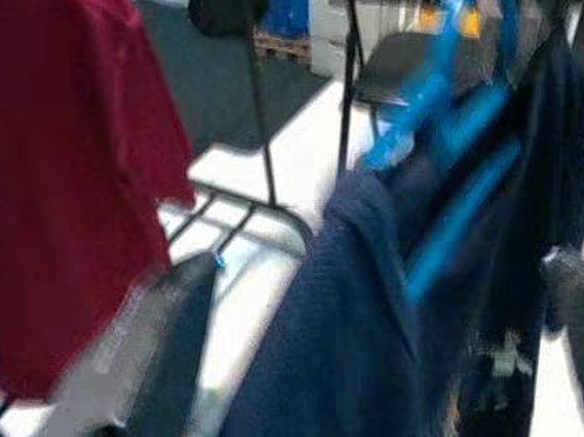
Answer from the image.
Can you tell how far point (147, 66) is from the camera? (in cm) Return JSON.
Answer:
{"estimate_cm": 61.2}
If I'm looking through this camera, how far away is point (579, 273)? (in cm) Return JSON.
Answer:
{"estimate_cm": 9.7}
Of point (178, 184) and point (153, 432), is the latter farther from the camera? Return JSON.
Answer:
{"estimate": false}
